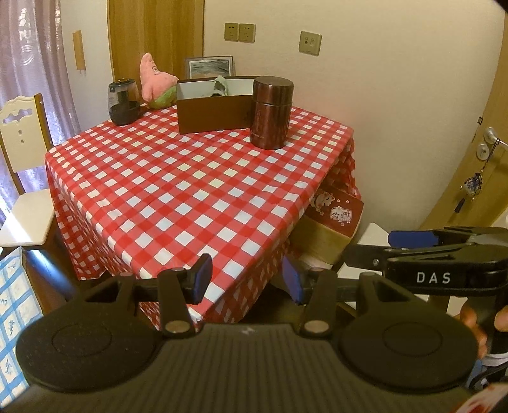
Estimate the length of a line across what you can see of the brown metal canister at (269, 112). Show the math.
Actual size ≈ 10.3 cm
Endpoints: (252, 111), (290, 114)
Apparent size = √((290 − 252)² + (114 − 111)²) = 38 px
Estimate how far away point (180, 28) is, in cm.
83.8
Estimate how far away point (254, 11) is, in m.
0.77
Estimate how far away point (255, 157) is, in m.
0.64
